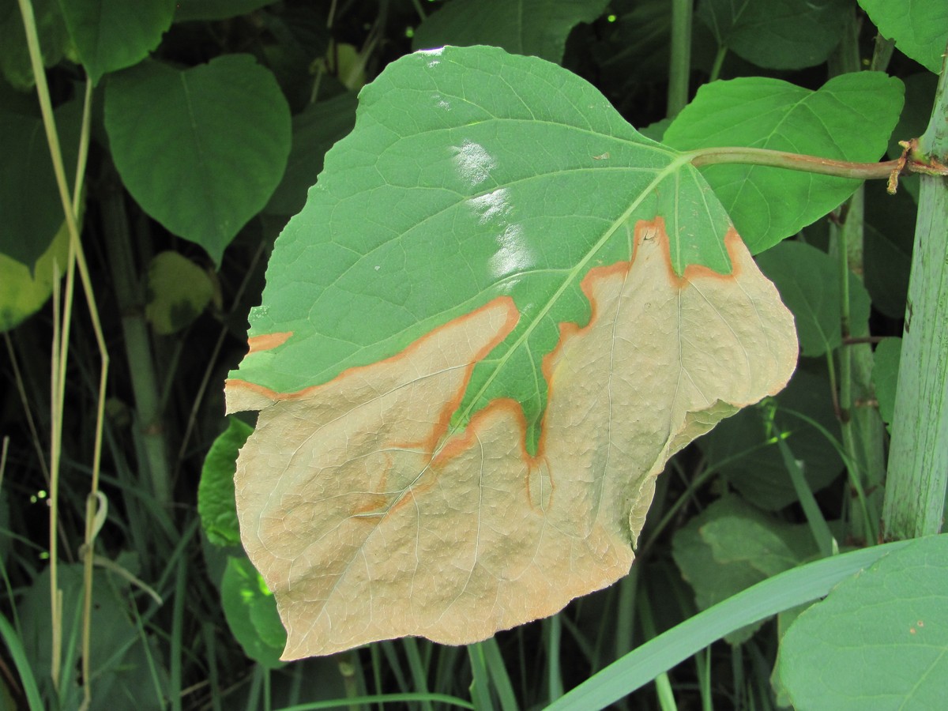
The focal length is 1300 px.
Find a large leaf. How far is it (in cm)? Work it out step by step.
Location: (483, 355)
Endpoints: (302, 654), (615, 114)
Span in the image = sqrt((615 - 302)^2 + (654 - 114)^2) = 624 px
Actual span: about 12.0 cm
Distance from the camera = focal length * actual span / span in the image = 1300 * 12.0 / 624 = 25.0 cm
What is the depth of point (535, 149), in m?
0.258
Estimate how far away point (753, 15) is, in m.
0.350
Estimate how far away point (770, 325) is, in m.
0.244
